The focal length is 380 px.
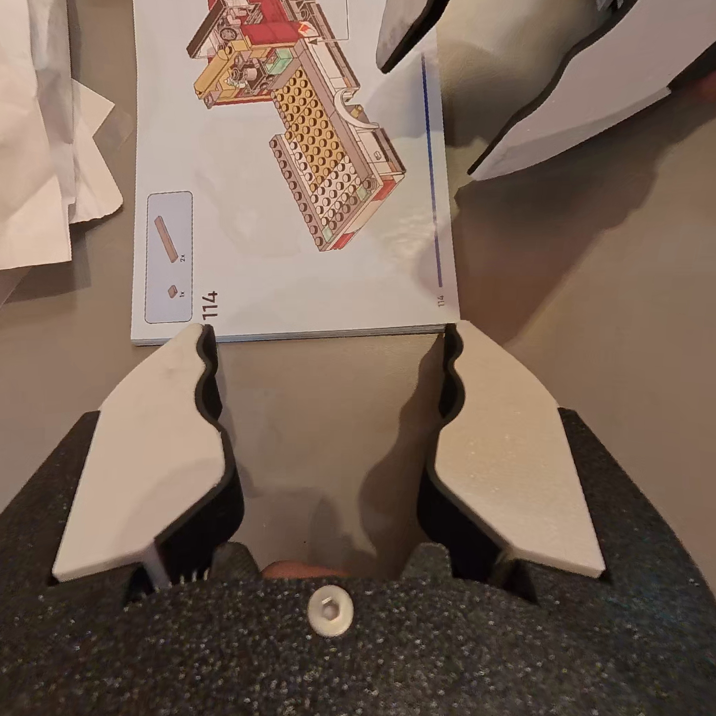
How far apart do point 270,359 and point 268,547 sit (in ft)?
0.229

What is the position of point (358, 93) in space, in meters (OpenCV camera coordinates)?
(-0.001, -0.109, 0.155)

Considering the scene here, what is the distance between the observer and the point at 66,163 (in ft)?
0.474

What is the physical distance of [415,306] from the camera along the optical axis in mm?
149

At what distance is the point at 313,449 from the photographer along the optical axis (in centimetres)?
14.5

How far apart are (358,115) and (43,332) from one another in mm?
156

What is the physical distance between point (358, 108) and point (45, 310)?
0.502 feet

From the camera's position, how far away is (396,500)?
0.144m

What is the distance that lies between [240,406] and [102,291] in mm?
75

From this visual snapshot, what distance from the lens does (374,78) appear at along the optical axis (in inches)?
6.14

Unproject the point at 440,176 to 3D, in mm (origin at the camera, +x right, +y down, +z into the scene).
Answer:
(32, -73, 154)

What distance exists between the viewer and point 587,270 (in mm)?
154

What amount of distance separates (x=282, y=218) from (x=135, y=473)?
0.114 metres

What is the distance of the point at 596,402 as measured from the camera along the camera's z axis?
0.149 meters

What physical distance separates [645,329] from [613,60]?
9.2cm

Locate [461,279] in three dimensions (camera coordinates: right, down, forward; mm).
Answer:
(40, -31, 153)

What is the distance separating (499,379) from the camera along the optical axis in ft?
0.326

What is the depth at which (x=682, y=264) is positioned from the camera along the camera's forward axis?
15.5 cm
